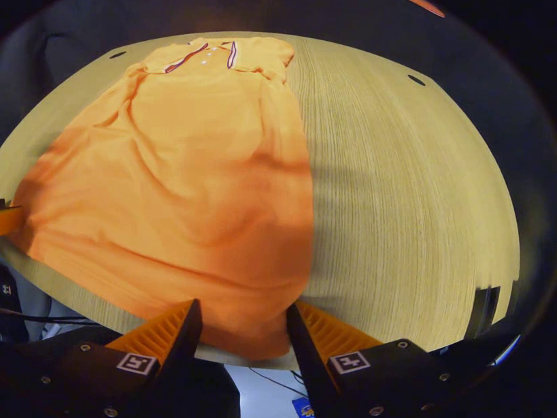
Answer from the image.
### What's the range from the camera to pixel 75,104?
186 mm

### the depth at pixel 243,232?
133 mm

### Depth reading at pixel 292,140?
170 mm

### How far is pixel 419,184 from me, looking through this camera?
181 mm

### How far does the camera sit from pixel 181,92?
187 mm

